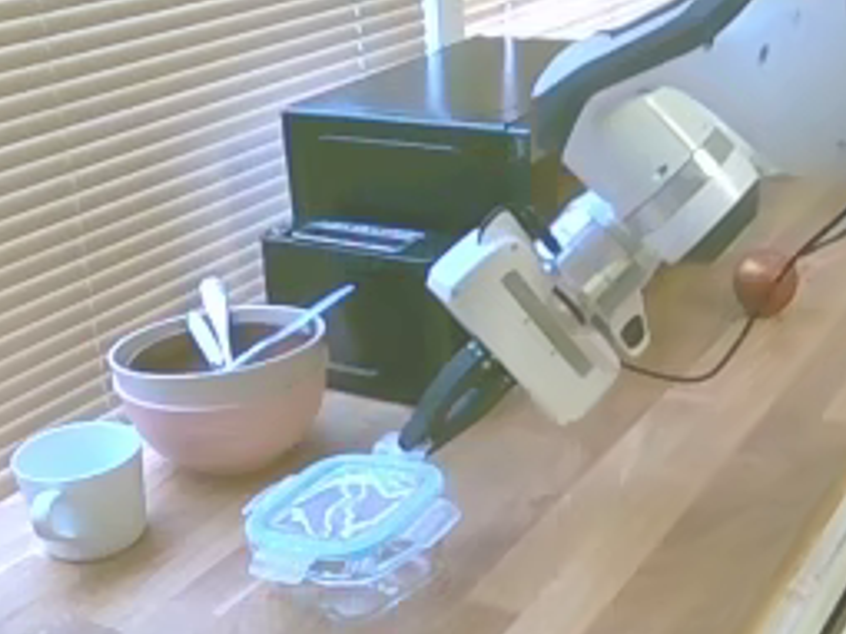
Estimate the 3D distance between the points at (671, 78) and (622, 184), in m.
0.116
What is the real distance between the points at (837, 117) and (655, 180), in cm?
21.2
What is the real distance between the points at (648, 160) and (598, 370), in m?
0.220
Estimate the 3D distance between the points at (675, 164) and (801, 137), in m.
0.167
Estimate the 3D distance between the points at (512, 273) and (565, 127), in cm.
12.7
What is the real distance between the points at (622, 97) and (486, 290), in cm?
18.4
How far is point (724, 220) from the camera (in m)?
0.900
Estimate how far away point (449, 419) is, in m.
1.018
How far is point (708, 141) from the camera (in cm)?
90.0
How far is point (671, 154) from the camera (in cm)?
88.9
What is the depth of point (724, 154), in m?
0.903
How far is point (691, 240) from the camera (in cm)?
90.8
